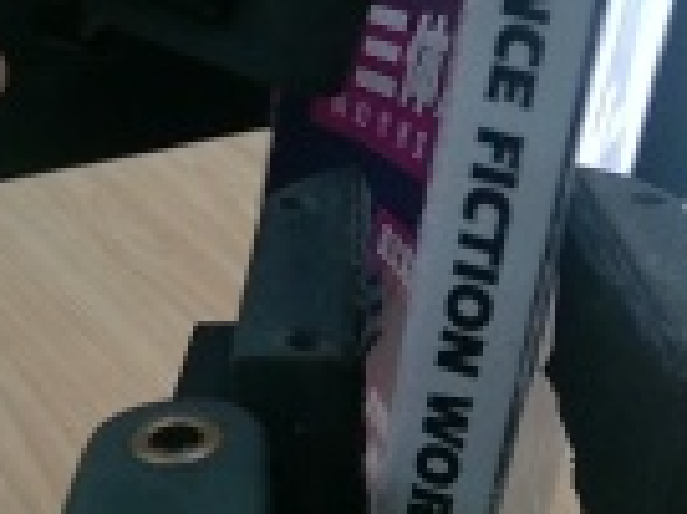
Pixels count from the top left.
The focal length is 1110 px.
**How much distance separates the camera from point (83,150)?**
1.40 m

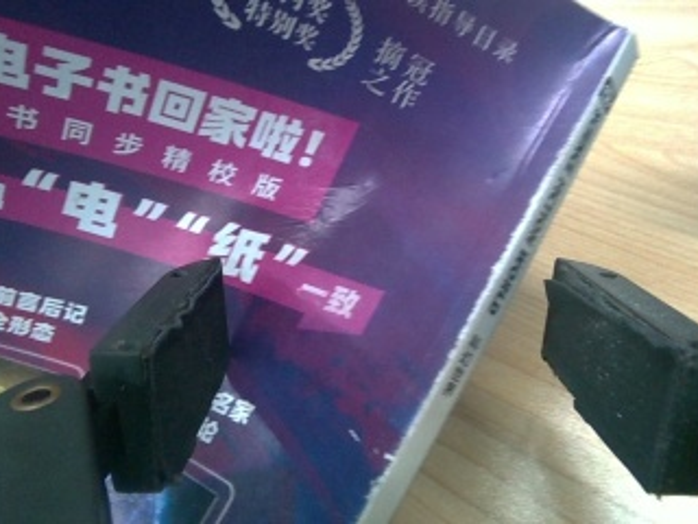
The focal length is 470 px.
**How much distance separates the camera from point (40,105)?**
0.09 m

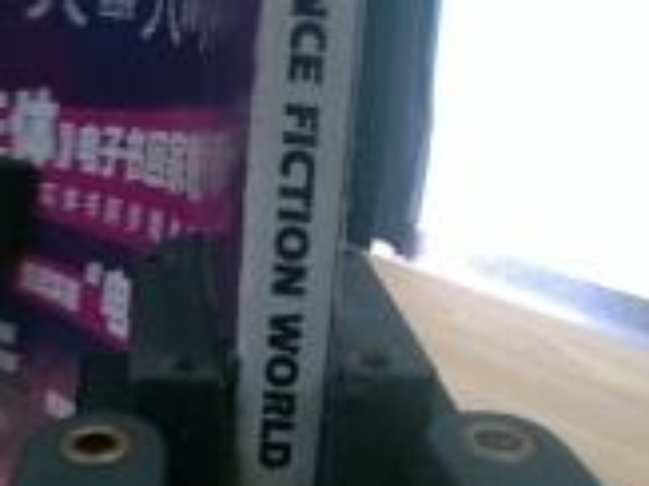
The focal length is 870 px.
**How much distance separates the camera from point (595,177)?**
1.83 m

